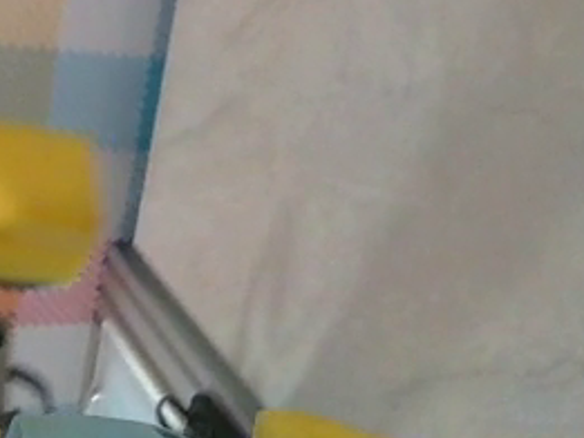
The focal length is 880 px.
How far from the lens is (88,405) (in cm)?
83.3

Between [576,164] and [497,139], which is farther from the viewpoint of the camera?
[497,139]

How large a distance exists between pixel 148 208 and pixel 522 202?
390 mm

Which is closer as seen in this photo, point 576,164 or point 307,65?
point 576,164

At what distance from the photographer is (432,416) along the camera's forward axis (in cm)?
44.2

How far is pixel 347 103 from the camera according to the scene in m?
0.493

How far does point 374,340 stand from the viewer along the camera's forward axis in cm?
47.8

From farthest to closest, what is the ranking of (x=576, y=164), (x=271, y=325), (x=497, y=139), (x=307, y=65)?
(x=271, y=325) > (x=307, y=65) > (x=497, y=139) > (x=576, y=164)

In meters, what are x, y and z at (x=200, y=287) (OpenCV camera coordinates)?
(-0.067, 0.049, 0.643)

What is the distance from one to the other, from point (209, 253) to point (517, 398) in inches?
11.13

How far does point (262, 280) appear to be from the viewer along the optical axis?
570 mm

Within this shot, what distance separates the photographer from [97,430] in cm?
8.5

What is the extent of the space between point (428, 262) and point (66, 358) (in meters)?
0.482

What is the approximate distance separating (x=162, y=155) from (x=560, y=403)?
15.59 inches

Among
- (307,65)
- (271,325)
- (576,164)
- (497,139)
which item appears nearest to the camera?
(576,164)

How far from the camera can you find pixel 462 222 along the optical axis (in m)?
0.424

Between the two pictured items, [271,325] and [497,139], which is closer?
[497,139]

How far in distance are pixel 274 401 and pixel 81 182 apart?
0.430 meters

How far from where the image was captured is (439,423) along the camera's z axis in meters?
0.439

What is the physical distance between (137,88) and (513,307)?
442 mm

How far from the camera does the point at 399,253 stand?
0.461m

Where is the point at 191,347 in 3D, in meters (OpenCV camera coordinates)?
(-0.075, 0.093, 0.650)

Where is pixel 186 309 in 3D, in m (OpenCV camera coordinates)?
(-0.079, 0.067, 0.661)
